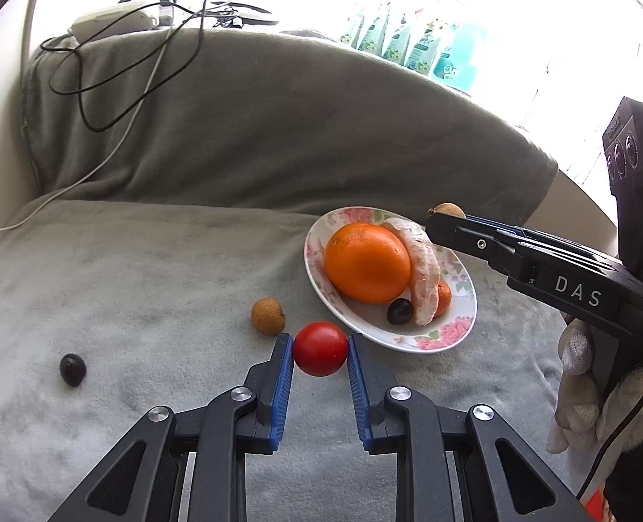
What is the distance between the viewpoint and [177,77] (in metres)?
0.20

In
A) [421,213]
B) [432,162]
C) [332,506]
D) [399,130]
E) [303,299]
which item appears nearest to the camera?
[332,506]

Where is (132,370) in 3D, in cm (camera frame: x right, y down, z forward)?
(-13.2, 7.5, 14.8)

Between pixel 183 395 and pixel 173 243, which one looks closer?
pixel 183 395

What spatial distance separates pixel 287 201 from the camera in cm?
33.2

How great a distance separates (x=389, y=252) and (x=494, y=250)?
9.9cm

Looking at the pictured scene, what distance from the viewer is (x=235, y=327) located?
7.74 inches

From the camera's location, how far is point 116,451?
1.71 inches

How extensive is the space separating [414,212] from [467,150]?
118 millimetres

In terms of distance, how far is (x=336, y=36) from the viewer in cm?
50.3

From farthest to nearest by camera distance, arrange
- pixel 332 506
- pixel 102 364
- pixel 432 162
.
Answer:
pixel 432 162
pixel 102 364
pixel 332 506

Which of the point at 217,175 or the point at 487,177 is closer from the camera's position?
the point at 217,175

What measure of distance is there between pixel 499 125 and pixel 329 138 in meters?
0.24

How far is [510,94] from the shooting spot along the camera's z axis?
92.4 centimetres

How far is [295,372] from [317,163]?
22.8 centimetres

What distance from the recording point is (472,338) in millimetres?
247

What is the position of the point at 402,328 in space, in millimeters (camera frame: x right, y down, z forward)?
(70, 57, 225)

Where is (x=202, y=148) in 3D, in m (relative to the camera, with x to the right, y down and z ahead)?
(-0.131, -0.125, 0.267)

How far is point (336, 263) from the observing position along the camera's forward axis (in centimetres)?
21.1

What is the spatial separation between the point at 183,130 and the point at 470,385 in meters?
0.38

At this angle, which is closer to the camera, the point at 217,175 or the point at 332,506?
the point at 332,506

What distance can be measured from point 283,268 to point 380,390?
180 mm

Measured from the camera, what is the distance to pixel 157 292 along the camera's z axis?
0.20 metres
